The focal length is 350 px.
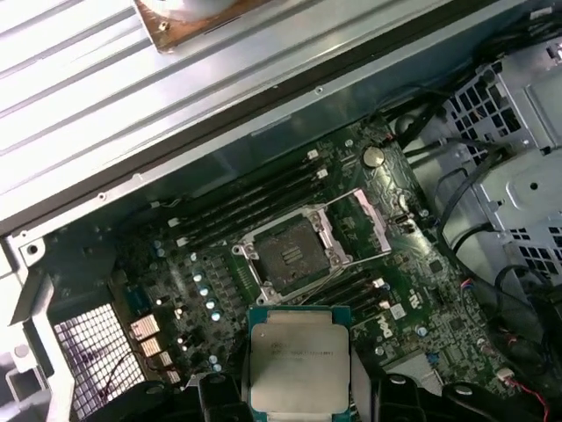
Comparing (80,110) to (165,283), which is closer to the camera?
(165,283)

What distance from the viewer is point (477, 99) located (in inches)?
11.91

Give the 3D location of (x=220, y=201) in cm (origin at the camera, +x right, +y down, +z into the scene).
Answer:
(-5.8, -1.4, 34.4)

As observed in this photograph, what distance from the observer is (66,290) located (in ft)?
0.756

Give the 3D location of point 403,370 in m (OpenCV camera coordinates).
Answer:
(0.117, 0.146, 0.326)

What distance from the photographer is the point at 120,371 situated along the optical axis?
27.3 centimetres

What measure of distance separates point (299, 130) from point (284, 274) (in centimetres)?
13.8

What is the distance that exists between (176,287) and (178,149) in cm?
18.7

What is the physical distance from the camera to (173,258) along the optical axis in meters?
0.344

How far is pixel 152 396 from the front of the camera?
0.100 m

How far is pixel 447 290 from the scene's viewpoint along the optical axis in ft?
1.106

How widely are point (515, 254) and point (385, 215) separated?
0.143 m

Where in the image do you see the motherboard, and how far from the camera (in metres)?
(176, 263), 0.344 metres

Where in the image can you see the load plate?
[364, 225]

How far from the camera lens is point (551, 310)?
267 millimetres

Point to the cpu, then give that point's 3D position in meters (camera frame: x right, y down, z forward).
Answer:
[298,361], at (0.008, 0.063, 0.150)

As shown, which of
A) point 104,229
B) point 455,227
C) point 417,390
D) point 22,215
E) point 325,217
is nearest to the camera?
point 417,390

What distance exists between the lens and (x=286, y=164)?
34.3 centimetres

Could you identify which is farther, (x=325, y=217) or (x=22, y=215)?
(x=325, y=217)

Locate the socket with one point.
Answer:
(289, 254)

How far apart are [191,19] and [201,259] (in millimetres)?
251
